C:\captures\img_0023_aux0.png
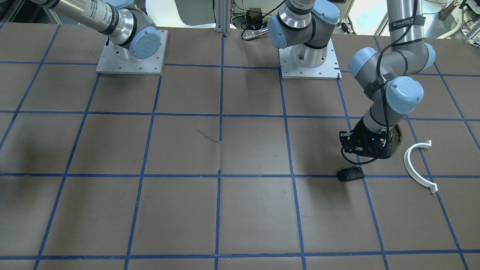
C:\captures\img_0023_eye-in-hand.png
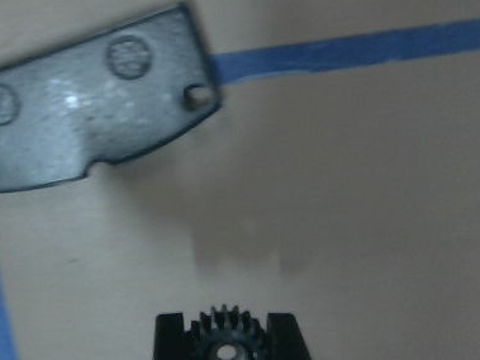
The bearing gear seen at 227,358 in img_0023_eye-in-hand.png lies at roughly 15 cm from the camera.
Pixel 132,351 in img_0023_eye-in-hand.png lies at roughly 21 cm from the camera.
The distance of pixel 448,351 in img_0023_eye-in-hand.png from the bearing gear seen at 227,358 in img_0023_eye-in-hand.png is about 11 cm.
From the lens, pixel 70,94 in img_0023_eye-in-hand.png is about 18 cm away.
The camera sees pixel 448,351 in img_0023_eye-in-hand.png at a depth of 22 cm.
